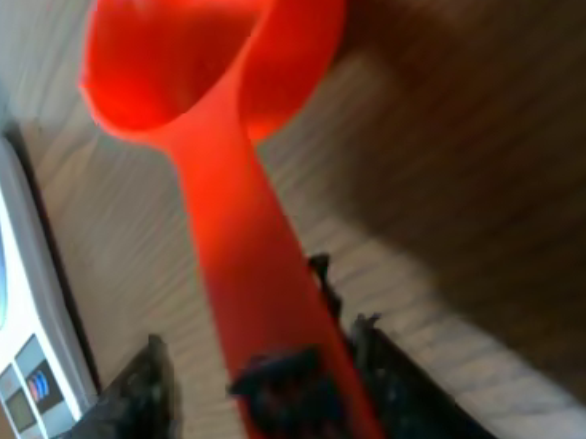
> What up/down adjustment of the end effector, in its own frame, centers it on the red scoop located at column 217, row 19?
It's 2.2 in up.
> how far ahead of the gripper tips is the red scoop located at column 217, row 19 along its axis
Looks like 2.5 in.
